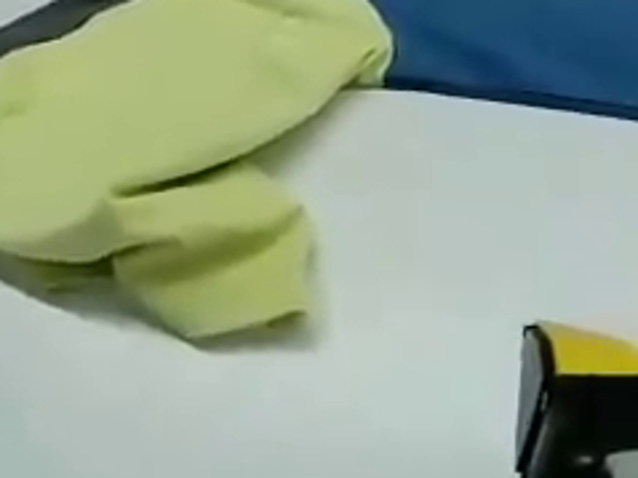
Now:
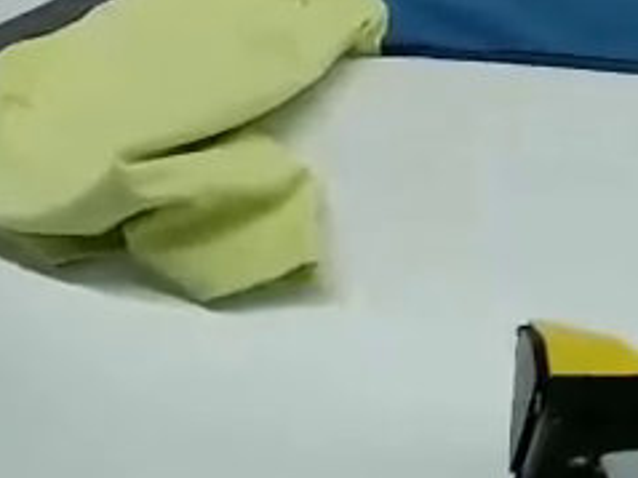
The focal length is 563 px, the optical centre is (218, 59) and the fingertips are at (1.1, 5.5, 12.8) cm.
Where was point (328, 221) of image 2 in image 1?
[320, 264]
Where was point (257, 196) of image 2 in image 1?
[248, 235]
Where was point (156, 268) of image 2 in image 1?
[144, 301]
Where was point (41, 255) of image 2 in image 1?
[32, 277]
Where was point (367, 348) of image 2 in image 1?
[354, 395]
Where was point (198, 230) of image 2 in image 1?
[187, 267]
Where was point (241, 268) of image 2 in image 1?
[229, 308]
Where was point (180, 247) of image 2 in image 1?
[168, 281]
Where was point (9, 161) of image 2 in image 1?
[3, 179]
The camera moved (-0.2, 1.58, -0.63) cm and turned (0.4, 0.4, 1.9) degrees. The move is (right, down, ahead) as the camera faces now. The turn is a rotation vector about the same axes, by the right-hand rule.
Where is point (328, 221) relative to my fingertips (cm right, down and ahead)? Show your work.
Same point in image 1: (320, 264)
Lens distortion: too large to triangulate
Estimated depth ≈ 21.7 cm
Right of the camera ≈ 4.4 cm
Down from the camera ≈ 6.5 cm
Offset = (right, down, depth) - fingertips = (4.4, 6.5, 21.7) - (1.1, 5.5, 12.8) = (3.3, 1.0, 8.9) cm
Between the fingers? no
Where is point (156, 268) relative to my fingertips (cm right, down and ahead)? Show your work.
Same point in image 1: (144, 301)
Lens distortion: too large to triangulate
Estimated depth ≈ 22.0 cm
Right of the camera ≈ -2.6 cm
Down from the camera ≈ 8.6 cm
Offset = (right, down, depth) - fingertips = (-2.6, 8.6, 22.0) - (1.1, 5.5, 12.8) = (-3.7, 3.1, 9.2) cm
Between the fingers? no
